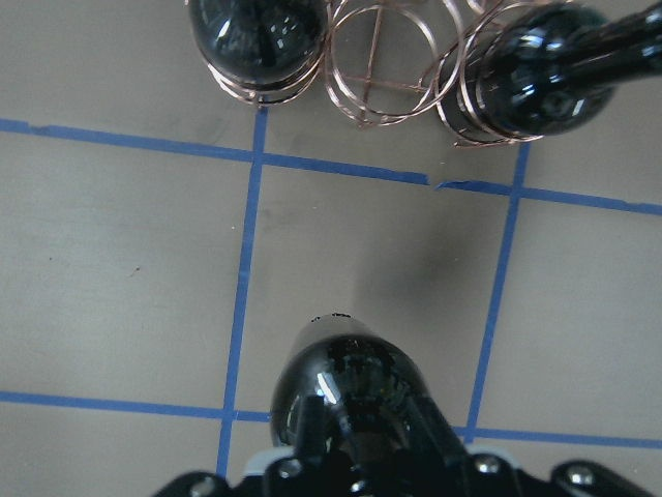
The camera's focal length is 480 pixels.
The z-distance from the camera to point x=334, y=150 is 16.6 in.
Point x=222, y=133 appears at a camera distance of 16.2 in.
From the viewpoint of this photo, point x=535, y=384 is 18.7 in away.
